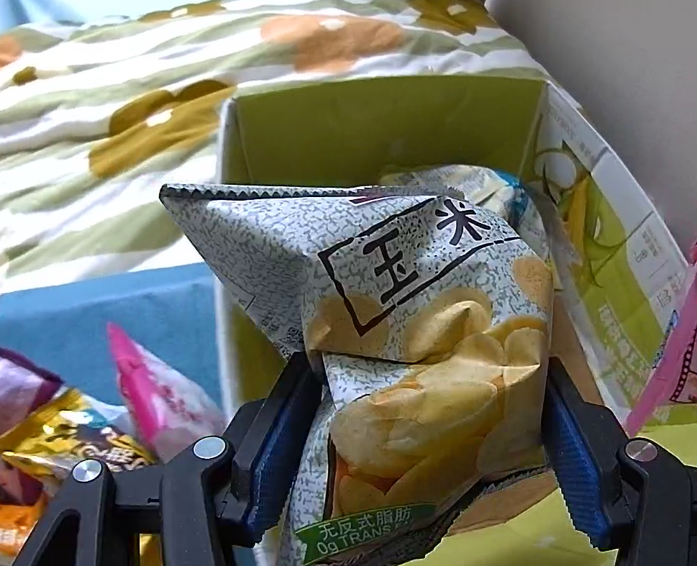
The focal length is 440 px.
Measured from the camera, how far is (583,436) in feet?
0.248

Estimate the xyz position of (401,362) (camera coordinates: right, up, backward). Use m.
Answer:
(0.011, -0.017, -0.095)

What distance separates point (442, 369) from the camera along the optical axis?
0.295 feet

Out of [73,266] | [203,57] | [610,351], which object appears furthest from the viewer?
[203,57]

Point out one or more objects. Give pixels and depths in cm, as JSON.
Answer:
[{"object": "blue tabletop", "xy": [98, 308], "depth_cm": 32.6}]

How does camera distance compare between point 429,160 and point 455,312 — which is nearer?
point 455,312

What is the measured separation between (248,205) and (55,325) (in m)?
0.316

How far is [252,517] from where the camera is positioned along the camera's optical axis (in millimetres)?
71

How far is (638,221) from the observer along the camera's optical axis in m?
0.237

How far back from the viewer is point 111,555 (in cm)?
5.9

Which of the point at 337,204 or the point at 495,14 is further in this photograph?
the point at 495,14

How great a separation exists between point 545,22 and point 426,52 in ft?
1.240

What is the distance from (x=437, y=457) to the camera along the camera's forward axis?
0.085m

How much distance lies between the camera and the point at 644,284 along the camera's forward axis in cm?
23.4

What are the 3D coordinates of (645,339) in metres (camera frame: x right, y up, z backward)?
(0.187, -0.039, -0.236)

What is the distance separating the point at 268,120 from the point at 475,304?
0.228 meters

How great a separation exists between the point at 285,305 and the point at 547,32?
113.4 centimetres

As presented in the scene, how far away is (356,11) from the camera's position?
915 millimetres
